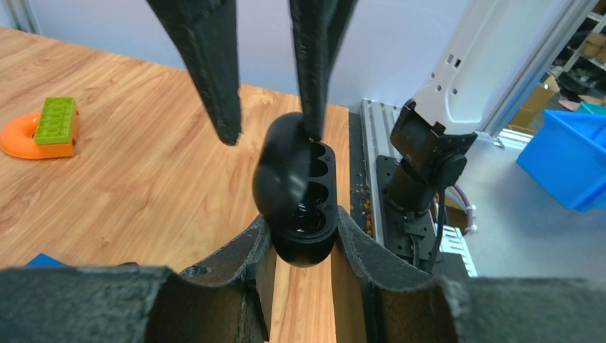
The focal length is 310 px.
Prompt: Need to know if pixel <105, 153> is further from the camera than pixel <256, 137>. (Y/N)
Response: N

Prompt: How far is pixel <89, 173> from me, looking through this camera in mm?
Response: 375 mm or so.

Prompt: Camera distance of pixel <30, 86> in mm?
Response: That's 475 mm.

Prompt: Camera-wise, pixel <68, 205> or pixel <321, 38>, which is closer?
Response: Pixel <321, 38>, I think.

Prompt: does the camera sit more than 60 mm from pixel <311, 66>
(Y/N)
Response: Y

